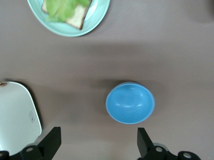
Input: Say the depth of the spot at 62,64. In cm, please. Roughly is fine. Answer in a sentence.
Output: The spot at 62,64 has a depth from the camera of 39cm.
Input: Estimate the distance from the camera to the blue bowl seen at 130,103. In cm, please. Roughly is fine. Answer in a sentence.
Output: The camera is separated from the blue bowl seen at 130,103 by 42cm.
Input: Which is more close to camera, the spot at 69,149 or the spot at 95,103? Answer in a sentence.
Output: The nearer to the camera, of the spot at 69,149 and the spot at 95,103, is the spot at 95,103.
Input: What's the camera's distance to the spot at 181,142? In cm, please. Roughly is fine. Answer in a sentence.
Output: The photo places the spot at 181,142 at a depth of 47cm.
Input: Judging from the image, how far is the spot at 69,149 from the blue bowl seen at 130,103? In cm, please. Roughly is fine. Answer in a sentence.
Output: Going straight from the spot at 69,149 to the blue bowl seen at 130,103 covers 34cm.
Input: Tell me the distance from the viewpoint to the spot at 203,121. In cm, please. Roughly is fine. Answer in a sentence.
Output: Along the camera's viewing axis, the spot at 203,121 is 43cm out.
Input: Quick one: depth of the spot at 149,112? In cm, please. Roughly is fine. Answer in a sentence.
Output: In camera coordinates, the spot at 149,112 has a depth of 37cm.
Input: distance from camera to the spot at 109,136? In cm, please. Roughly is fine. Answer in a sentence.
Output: By my estimate, the spot at 109,136 is 49cm from the camera.
